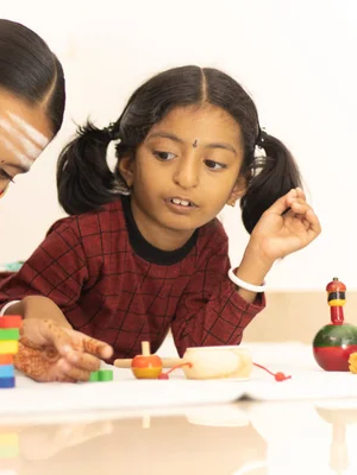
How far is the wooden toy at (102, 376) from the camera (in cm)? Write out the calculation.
Opposite edges: (89, 375), (113, 375)
Physical size ≈ 2.4 cm
Apparent size = 113 − 89 = 24 px
Focal length ≈ 1480 px
Depth = focal length × physical size ÷ apparent size = 1480 × 2.4 ÷ 24 = 148.0 cm
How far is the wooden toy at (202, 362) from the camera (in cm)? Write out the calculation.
Opposite edges: (114, 364), (265, 366)
Physical size ≈ 15.5 cm
Apparent size = √((265 − 114)² + (366 − 364)²) = 151 px
Depth = focal length × physical size ÷ apparent size = 1480 × 15.5 ÷ 151 = 151.9 cm
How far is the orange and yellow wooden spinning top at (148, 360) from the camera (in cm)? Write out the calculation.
Opposite edges: (146, 341), (146, 379)
Physical size ≈ 4.0 cm
Apparent size = 379 − 341 = 38 px
Depth = focal length × physical size ÷ apparent size = 1480 × 4.0 ÷ 38 = 155.8 cm
